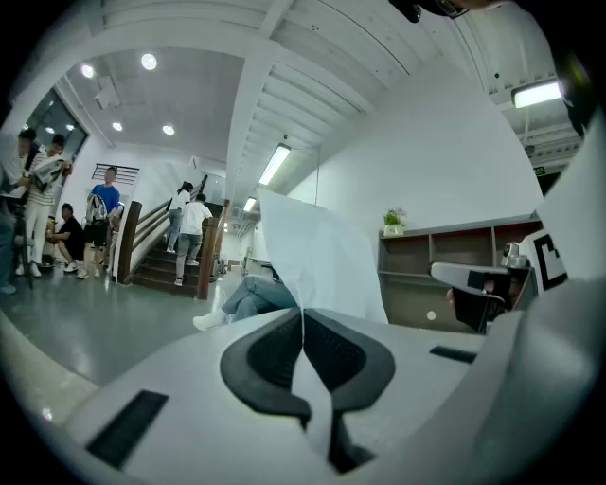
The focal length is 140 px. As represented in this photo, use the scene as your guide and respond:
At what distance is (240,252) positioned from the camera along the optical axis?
432.0 centimetres

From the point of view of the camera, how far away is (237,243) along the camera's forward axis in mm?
4307

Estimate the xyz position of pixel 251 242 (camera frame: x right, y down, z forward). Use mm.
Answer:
(-1478, 69, 3977)

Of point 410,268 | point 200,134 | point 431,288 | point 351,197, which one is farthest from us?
point 200,134

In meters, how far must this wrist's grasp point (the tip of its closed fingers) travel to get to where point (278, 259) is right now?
0.048

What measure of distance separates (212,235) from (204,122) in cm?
196.6

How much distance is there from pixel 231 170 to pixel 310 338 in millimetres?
3347

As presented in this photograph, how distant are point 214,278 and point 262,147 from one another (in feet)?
10.285

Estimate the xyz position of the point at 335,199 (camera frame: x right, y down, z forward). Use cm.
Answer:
(37.7, -47.2, 157.5)

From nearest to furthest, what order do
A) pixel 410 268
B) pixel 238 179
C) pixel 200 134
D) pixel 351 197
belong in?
pixel 410 268 < pixel 351 197 < pixel 200 134 < pixel 238 179

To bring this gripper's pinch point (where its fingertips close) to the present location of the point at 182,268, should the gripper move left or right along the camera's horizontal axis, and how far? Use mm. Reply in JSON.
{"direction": "left", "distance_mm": 2104}

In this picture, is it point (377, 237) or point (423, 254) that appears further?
point (377, 237)

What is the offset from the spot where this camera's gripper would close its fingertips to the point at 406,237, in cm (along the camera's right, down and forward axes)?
(59.0, -7.2, 60.5)

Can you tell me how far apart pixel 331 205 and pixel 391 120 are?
109.2cm

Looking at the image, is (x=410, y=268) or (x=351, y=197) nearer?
(x=410, y=268)

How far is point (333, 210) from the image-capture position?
5.146 feet

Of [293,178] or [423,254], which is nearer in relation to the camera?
[423,254]

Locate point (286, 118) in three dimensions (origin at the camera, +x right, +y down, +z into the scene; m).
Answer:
(-0.231, -1.733, 1.660)

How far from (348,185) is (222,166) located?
10.205ft

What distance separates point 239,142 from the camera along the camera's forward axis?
1.878 m

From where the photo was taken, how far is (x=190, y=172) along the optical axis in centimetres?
311.2

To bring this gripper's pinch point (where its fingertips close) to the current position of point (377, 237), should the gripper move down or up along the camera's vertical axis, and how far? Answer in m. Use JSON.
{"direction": "up", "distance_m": 0.079}

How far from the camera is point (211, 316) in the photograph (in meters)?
0.866

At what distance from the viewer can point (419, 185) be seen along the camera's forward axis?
0.772 metres

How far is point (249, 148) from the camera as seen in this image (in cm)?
226.8

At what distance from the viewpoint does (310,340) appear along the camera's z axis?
0.096 m

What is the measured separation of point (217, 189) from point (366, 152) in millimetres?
3996
